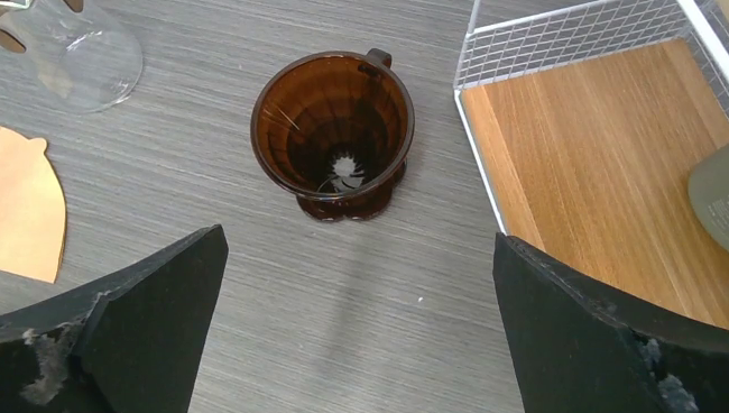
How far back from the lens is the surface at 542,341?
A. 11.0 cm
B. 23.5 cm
A
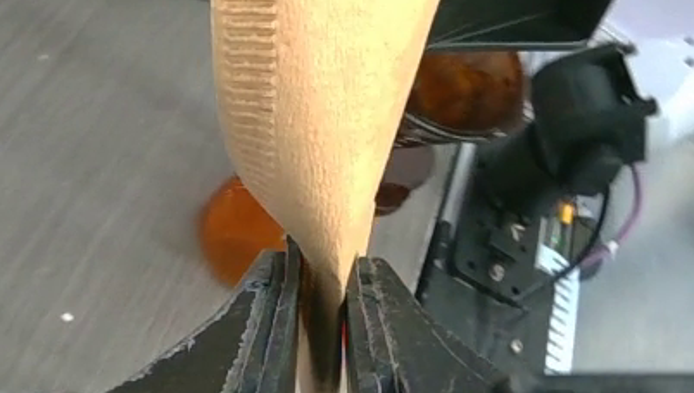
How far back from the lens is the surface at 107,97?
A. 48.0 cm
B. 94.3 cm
A
